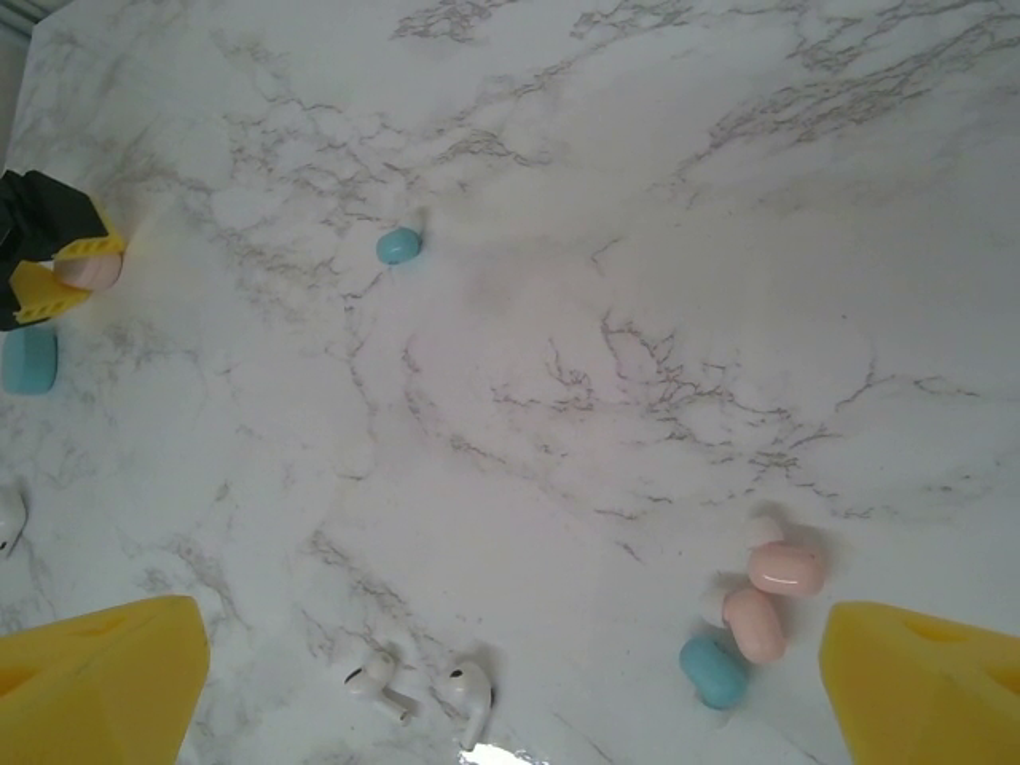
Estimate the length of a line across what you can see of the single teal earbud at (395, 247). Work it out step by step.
True span ≈ 2.2 cm
Edge pixels: (378, 256), (420, 235)
Apparent span = sqrt((420 - 378)^2 + (256 - 235)^2) = 47 px
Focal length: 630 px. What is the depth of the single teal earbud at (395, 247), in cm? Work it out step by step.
Depth = focal length * true span / apparent span = 630 * 2.2 / 47 = 29.5 cm
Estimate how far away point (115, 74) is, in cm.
52.5
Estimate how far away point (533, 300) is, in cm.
26.3
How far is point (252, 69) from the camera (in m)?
0.409
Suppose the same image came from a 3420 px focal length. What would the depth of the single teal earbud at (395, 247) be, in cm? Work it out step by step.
Depth = focal length * true span / apparent span = 3420 * 2.2 / 47 = 160.1 cm
